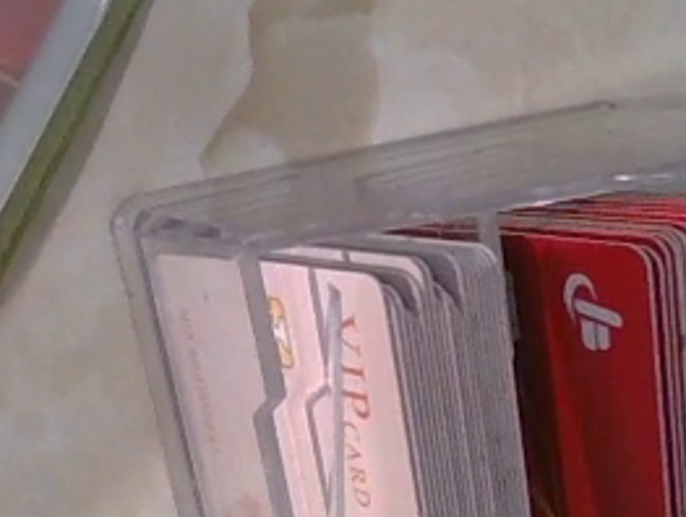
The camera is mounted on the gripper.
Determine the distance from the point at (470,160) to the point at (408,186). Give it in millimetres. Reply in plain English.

The point at (470,160) and the point at (408,186) sit about 19 millimetres from each other.

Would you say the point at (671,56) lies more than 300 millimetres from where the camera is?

no

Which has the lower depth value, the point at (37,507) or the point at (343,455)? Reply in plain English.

Of the point at (37,507) and the point at (343,455), the lower depth value goes to the point at (343,455).

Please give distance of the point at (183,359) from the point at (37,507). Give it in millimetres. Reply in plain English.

distance from the point at (183,359) to the point at (37,507) is roughly 41 millimetres

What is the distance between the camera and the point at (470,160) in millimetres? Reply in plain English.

The distance from the camera to the point at (470,160) is 184 millimetres.

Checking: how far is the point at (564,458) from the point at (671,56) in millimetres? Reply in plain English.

The actual distance between the point at (564,458) and the point at (671,56) is close to 90 millimetres.

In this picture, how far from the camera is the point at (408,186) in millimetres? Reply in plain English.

The camera is separated from the point at (408,186) by 170 millimetres.

